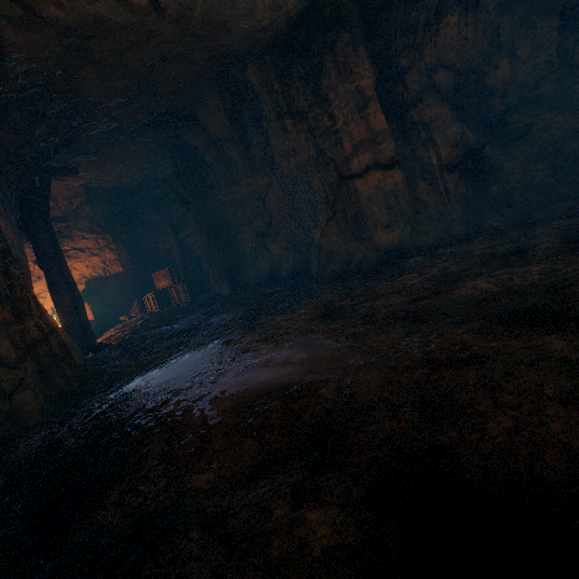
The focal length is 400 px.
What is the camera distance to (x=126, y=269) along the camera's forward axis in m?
13.7

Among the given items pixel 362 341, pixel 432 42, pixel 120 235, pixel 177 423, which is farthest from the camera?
pixel 120 235

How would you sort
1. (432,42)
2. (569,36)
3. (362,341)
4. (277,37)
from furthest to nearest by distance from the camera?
(569,36) → (432,42) → (277,37) → (362,341)

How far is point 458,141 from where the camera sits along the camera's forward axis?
751cm

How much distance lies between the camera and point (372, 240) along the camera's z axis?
688 cm

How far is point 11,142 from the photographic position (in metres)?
6.87

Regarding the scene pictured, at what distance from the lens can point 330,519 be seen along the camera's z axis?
4.84ft

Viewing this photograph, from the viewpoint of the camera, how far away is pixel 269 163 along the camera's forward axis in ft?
28.6

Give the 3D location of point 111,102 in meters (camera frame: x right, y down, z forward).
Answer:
(-3.36, -3.53, 7.30)

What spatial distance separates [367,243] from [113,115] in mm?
5706

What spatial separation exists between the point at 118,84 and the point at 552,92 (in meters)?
9.24

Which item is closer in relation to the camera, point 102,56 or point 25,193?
point 102,56

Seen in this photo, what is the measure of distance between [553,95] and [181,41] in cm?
821

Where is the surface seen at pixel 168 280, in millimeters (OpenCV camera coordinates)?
(-3961, -316, 13071)

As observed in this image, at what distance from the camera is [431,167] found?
24.1 ft

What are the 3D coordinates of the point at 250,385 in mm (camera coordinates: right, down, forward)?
(-269, 661, 2826)

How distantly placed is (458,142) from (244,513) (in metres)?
7.77

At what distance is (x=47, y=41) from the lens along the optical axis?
201 inches

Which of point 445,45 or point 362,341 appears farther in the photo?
point 445,45

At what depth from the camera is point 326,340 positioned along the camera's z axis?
11.6ft

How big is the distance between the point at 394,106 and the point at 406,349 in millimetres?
6537

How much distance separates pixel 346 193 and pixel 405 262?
1552 mm
